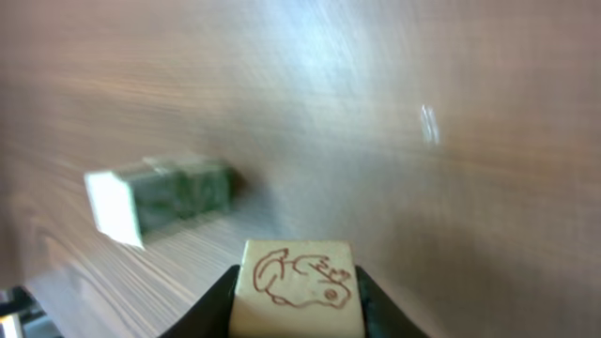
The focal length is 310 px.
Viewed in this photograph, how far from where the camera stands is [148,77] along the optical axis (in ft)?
0.680

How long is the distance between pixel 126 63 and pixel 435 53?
21.2cm

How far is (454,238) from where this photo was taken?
0.365 ft

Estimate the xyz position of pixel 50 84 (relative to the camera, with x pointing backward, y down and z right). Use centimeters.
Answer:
(-31.7, -8.8, -26.0)

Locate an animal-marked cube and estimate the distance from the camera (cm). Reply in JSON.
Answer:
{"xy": [296, 280], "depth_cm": 7.7}

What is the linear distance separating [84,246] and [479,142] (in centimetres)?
40.8

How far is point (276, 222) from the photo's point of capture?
163 millimetres

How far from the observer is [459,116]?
0.338 ft

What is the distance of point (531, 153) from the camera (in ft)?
0.307

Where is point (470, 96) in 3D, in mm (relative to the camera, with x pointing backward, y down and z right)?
(-100, -24, 57)

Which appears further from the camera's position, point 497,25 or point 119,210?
point 119,210

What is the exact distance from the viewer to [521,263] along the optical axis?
3.96 inches

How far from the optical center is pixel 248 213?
174 millimetres

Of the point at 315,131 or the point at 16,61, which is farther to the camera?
the point at 16,61

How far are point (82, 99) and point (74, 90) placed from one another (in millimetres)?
17

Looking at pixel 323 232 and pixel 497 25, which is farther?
pixel 323 232

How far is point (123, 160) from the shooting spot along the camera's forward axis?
0.823 ft
